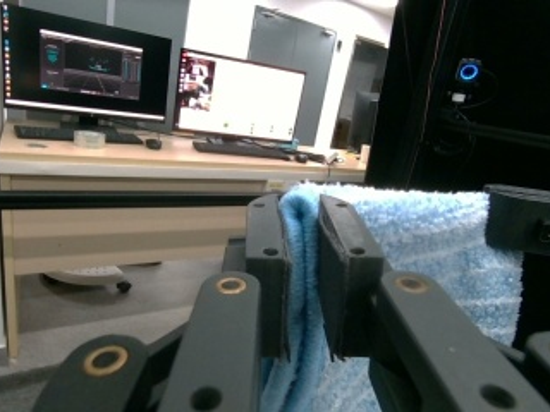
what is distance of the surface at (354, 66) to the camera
541 cm.

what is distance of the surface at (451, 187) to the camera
151 cm.

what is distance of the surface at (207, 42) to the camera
402 cm.

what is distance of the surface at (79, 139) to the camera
123 cm.

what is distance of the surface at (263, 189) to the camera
154 cm.

